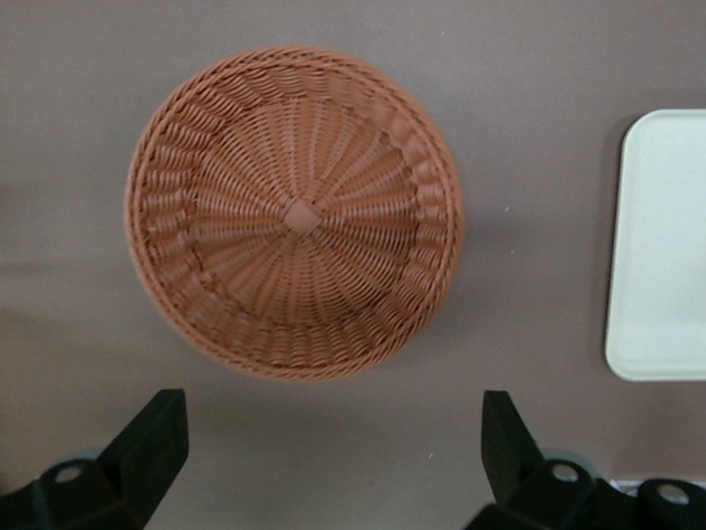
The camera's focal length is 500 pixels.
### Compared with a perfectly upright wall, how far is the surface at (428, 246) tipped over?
approximately 29°

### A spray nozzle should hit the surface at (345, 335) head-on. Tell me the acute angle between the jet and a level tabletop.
approximately 30°

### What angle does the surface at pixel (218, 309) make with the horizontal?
approximately 56°

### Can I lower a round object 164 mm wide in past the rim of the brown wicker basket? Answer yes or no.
yes

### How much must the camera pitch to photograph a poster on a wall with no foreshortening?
approximately 75°

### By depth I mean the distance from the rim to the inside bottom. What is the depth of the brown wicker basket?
approximately 48 mm

